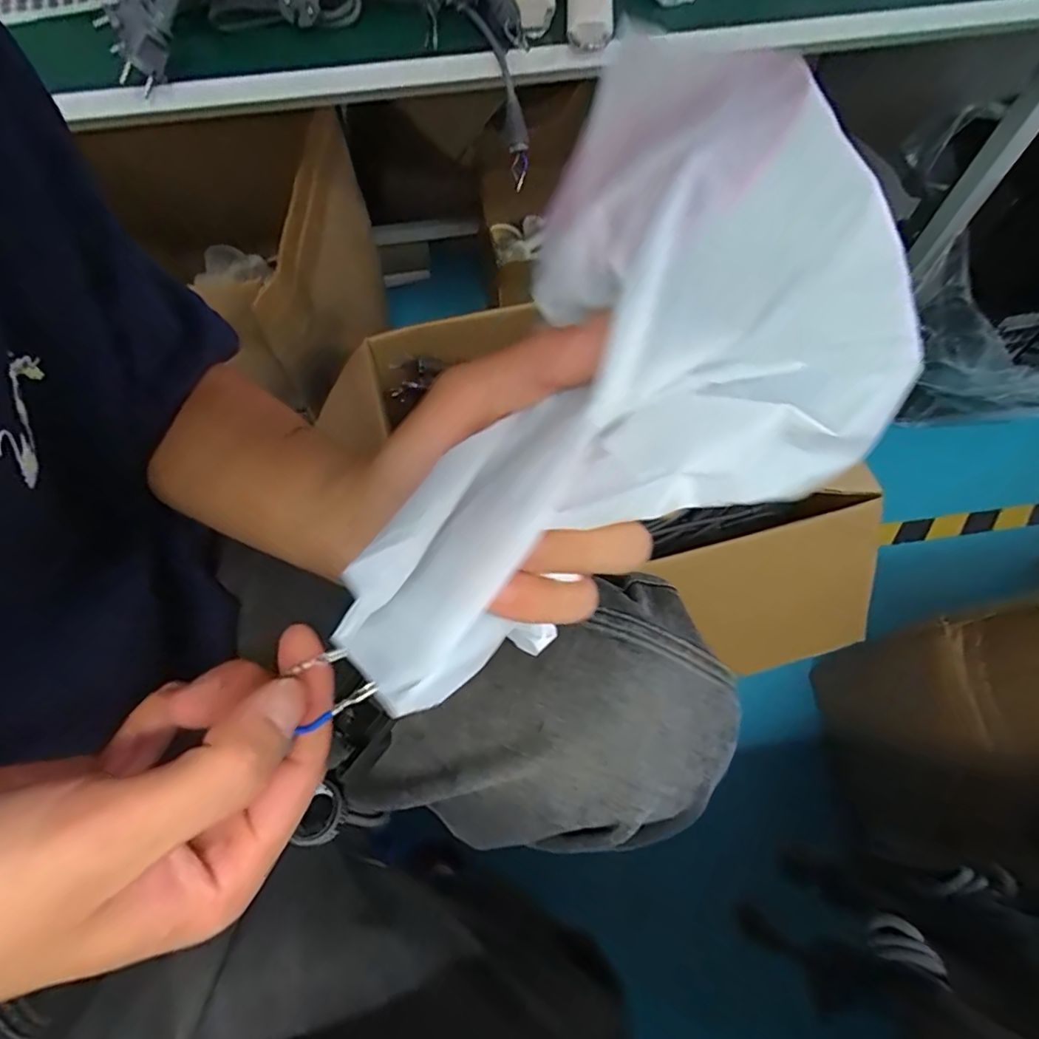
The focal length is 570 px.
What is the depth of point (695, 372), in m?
0.138
